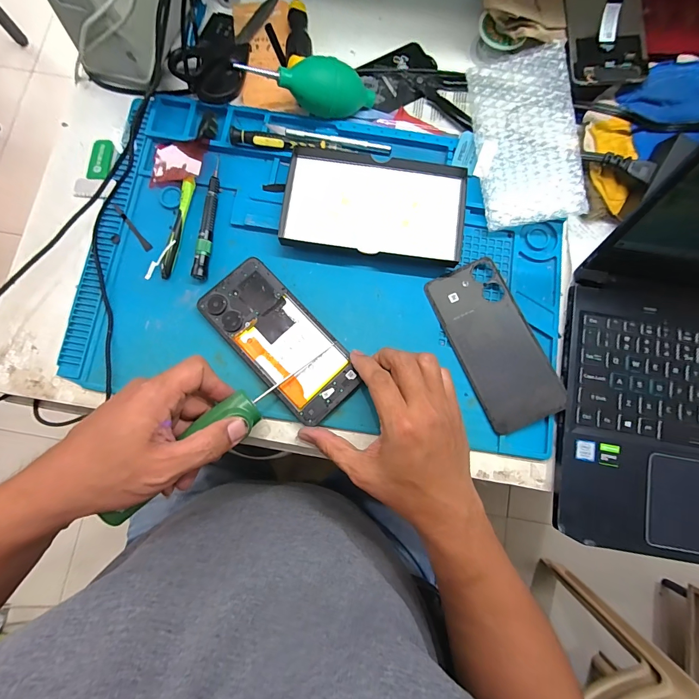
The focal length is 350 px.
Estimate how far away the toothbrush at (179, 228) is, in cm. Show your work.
Opposite edges: (191, 177), (163, 279)
True size parallel to the image plane ~ 10.7 cm
Size in pixels = sqrt((191 - 163)**2 + (279 - 177)**2) = 106 px
Depth = focal length * true size / size in pixels = 350 * 10.7 / 106 = 35.3 cm
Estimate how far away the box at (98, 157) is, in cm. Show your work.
Opposite edges: (106, 139), (96, 179)
True size parallel to the image plane ~ 4.4 cm
Size in pixels = sqrt((106 - 96)**2 + (179 - 139)**2) = 41 px
Depth = focal length * true size / size in pixels = 350 * 4.4 / 41 = 37.6 cm
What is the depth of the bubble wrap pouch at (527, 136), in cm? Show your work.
Opposite edges: (509, 56), (538, 223)
True size parallel to the image plane ~ 17.2 cm
Size in pixels = sqrt((538 - 509)**2 + (223 - 56)**2) = 169 px
Depth = focal length * true size / size in pixels = 350 * 17.2 / 169 = 35.6 cm
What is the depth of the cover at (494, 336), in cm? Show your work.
Opposite edges: (458, 267), (536, 422)
True size parallel to the image plane ~ 16.9 cm
Size in pixels = sqrt((536 - 458)**2 + (422 - 267)**2) = 174 px
Depth = focal length * true size / size in pixels = 350 * 16.9 / 174 = 34.0 cm
